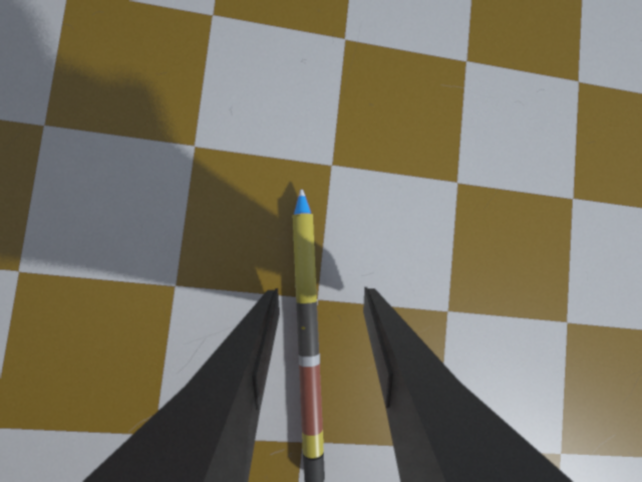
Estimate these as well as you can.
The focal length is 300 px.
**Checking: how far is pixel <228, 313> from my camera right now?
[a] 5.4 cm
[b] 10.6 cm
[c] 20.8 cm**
b

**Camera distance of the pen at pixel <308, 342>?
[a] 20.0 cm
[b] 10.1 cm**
b

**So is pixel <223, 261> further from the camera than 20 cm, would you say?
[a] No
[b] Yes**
a

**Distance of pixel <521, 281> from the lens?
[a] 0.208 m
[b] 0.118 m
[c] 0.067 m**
b

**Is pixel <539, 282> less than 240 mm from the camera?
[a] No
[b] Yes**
b

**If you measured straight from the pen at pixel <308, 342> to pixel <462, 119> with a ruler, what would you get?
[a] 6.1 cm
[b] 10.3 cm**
b

